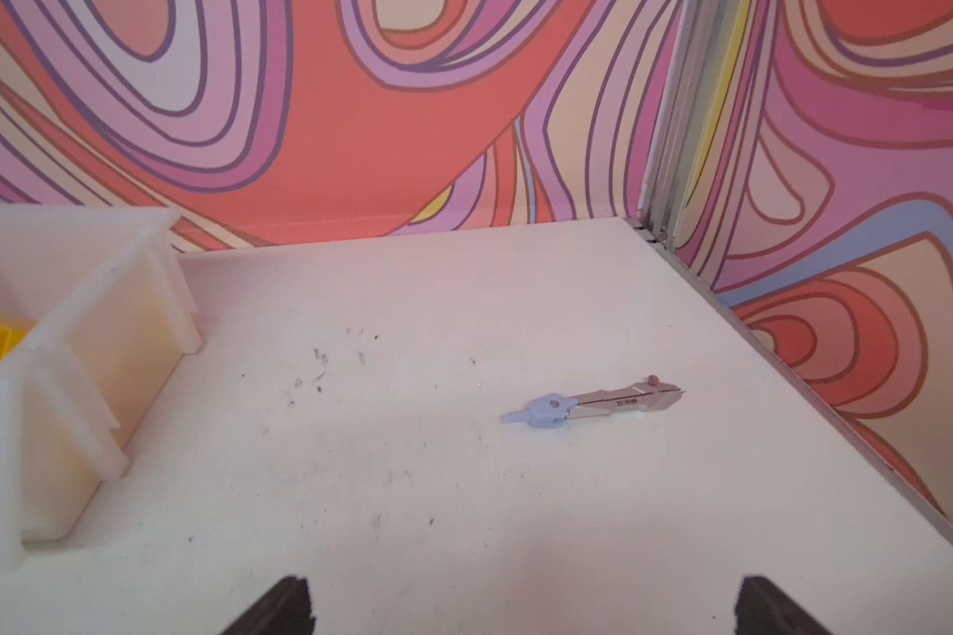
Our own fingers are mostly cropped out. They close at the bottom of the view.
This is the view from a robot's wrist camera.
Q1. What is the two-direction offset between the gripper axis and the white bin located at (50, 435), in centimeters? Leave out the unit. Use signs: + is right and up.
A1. -19.4, -2.7

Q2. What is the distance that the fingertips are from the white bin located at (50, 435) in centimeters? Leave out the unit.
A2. 21.4

